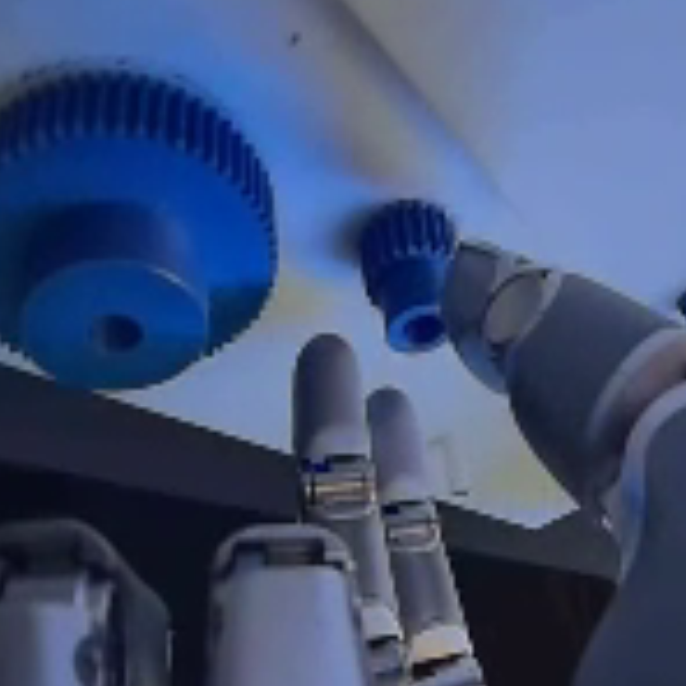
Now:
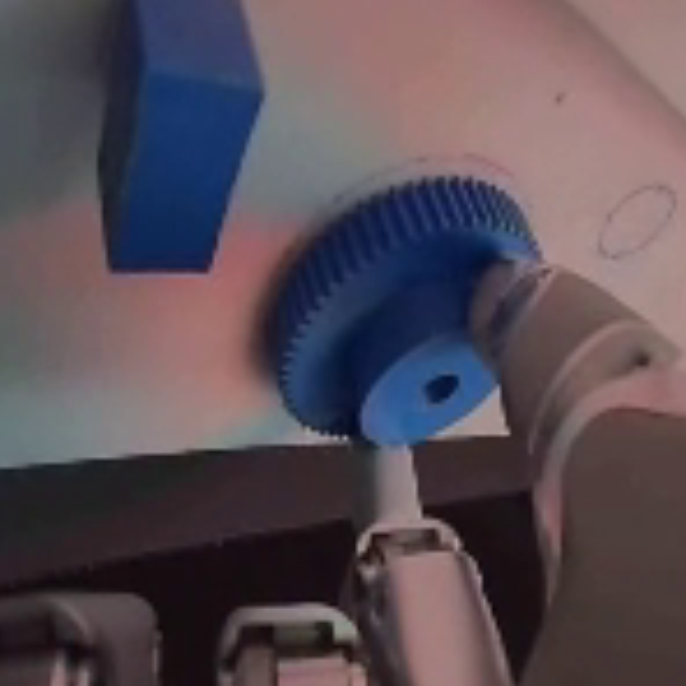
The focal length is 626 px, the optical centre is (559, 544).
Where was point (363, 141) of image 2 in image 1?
[49, 19]
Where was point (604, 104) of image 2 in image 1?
[347, 68]
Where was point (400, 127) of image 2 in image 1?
[91, 15]
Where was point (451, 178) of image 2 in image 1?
[153, 98]
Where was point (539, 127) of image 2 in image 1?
[264, 71]
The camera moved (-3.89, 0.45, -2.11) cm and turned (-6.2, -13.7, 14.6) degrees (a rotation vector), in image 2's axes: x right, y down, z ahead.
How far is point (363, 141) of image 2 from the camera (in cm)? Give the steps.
Same point in image 1: (49, 19)
Lens distortion: too large to triangulate
Depth ~ 9.2 cm
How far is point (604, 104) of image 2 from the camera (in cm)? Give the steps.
Same point in image 1: (347, 68)
Lens distortion: too large to triangulate
Depth ~ 11.1 cm
